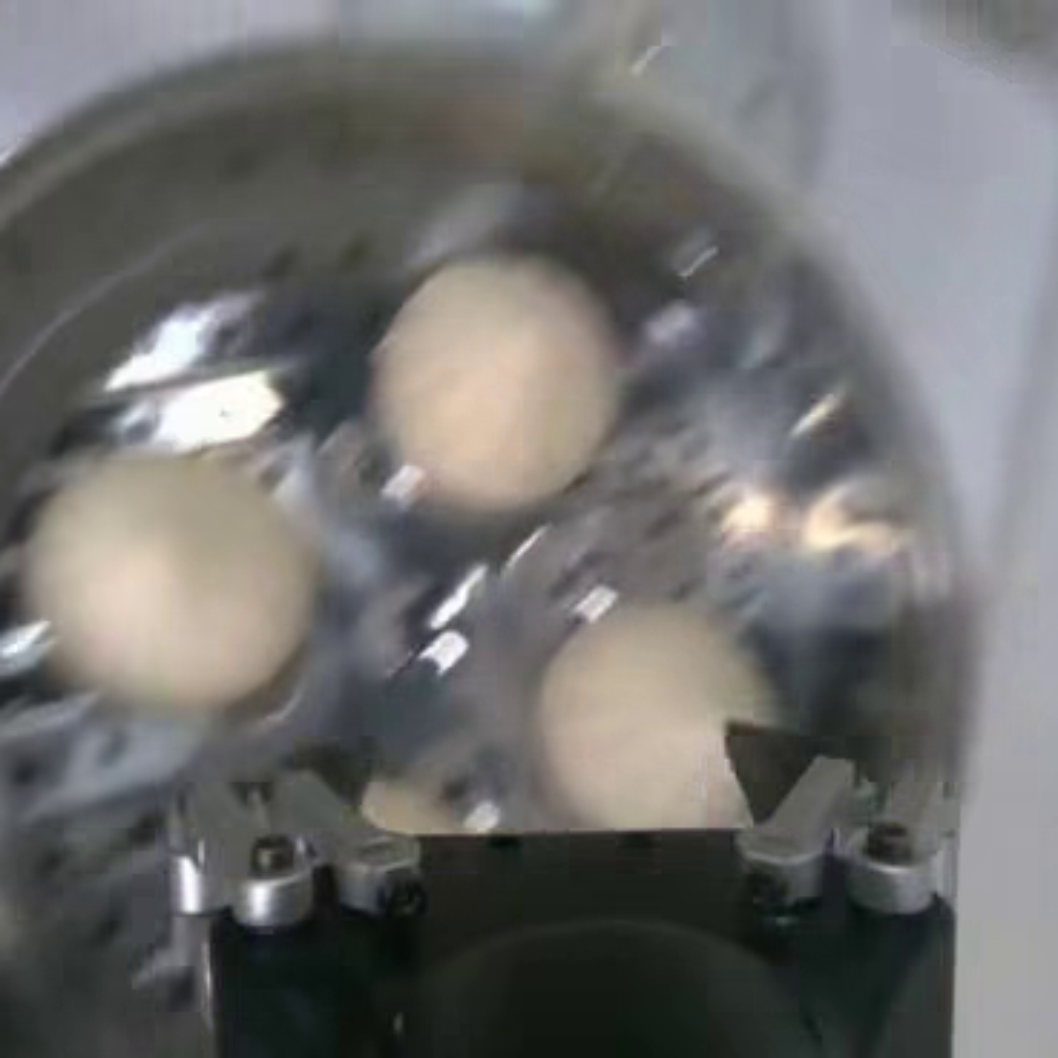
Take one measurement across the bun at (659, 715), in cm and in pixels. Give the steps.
Real size: about 6.9 cm
Edge pixels: (539, 715), (763, 715)
Size in pixels = 763 - 539 = 224 px
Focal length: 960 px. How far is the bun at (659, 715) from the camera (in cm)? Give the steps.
Distance = focal length * real size / size in pixels = 960 * 6.9 / 224 = 29.6 cm
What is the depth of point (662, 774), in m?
0.267
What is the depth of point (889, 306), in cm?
55.2
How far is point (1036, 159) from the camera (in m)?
0.608
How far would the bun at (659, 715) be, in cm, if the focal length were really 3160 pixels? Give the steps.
Distance = focal length * real size / size in pixels = 3160 * 6.9 / 224 = 97.3 cm
